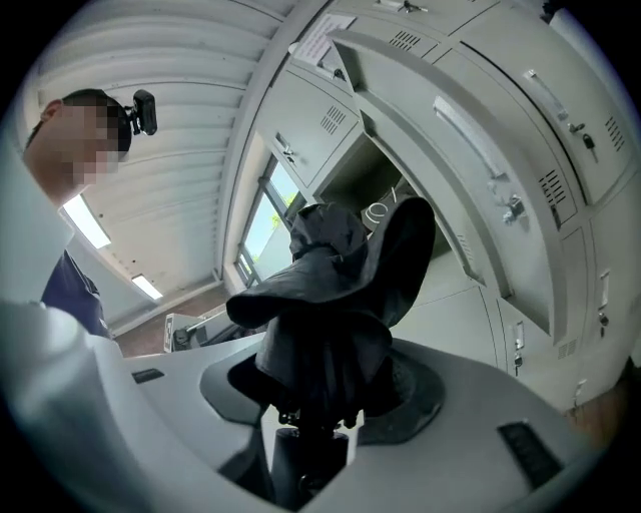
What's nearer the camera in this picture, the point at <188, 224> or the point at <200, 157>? the point at <200, 157>
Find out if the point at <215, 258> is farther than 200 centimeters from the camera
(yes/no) yes
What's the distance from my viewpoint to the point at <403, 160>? approx. 27.1 centimeters
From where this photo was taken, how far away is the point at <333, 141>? approx. 35.8 centimeters
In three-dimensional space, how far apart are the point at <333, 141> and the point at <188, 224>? approx. 254.0 centimeters
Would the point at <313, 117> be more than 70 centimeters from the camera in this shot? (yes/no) no
